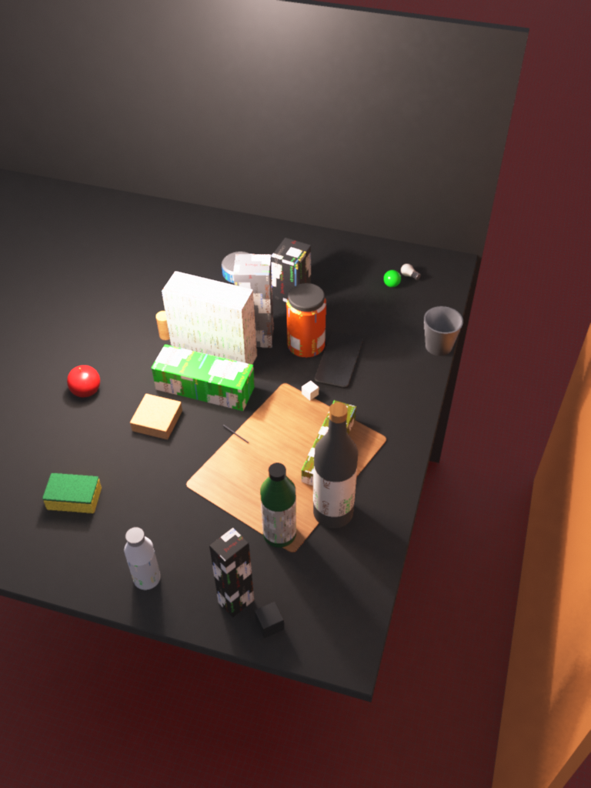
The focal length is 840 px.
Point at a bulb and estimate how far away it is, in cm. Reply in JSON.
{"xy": [409, 272], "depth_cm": 201.1}
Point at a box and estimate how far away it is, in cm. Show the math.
Location: (203, 377)
Opposite edges: (153, 365), (252, 389)
Size in pixels = sqrt((252 - 153)^2 + (389 - 365)^2) = 102 px
True size: about 21.2 cm
Depth = focal length * true size / size in pixels = 840 * 21.2 / 102 = 174.6 cm
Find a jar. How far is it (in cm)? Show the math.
Location: (306, 320)
Opposite edges: (306, 283), (306, 356)
Size in pixels = 356 - 283 = 73 px
True size: about 16.3 cm
Depth = focal length * true size / size in pixels = 840 * 16.3 / 73 = 187.6 cm
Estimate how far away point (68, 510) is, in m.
1.597
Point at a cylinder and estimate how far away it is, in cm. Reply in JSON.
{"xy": [162, 325], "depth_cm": 186.4}
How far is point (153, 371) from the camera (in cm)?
175.4
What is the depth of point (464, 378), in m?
2.976
